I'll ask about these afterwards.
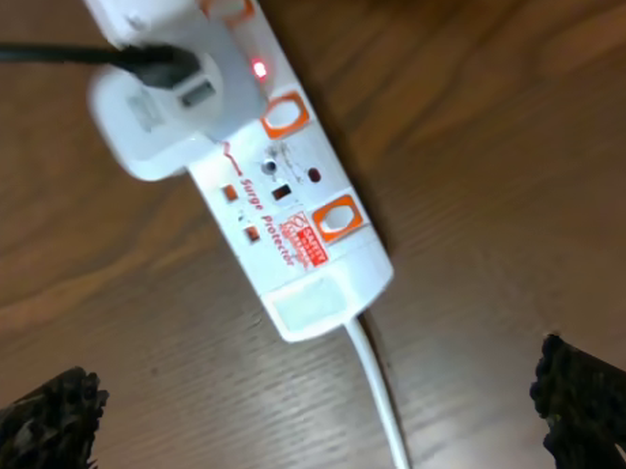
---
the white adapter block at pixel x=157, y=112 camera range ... 17.1 centimetres
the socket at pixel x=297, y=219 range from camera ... 20.9 centimetres
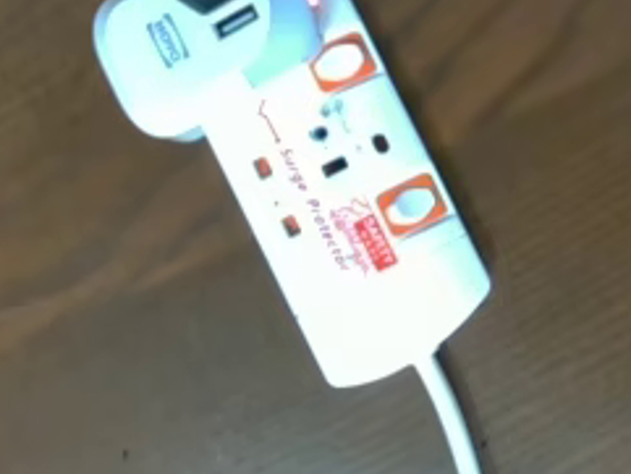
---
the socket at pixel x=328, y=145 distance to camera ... 29.0 centimetres
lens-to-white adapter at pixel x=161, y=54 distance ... 26.3 centimetres
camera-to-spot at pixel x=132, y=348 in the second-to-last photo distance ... 25.9 centimetres
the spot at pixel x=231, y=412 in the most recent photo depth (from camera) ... 32.1 centimetres
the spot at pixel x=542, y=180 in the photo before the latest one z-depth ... 22.1 centimetres
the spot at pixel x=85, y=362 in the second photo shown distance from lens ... 32.8 centimetres
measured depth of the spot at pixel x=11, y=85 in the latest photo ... 33.1 centimetres
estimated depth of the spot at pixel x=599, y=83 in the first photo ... 21.0 centimetres
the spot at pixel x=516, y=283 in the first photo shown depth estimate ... 23.1 centimetres
